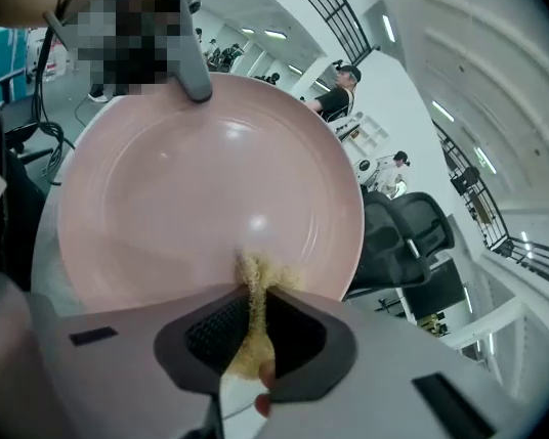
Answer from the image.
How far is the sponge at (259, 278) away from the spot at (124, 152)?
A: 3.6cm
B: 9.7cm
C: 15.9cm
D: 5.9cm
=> C
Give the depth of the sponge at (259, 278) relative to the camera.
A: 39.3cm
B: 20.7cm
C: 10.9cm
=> C
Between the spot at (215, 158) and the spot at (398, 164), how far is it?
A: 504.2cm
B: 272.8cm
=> B
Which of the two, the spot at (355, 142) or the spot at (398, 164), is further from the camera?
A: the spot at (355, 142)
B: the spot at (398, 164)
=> A
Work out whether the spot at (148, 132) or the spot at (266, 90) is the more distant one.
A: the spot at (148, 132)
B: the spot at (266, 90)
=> B
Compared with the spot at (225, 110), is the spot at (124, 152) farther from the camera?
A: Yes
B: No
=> B
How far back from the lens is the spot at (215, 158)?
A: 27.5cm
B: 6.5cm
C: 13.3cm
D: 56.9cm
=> C
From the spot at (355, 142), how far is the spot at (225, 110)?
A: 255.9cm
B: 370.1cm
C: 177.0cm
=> B
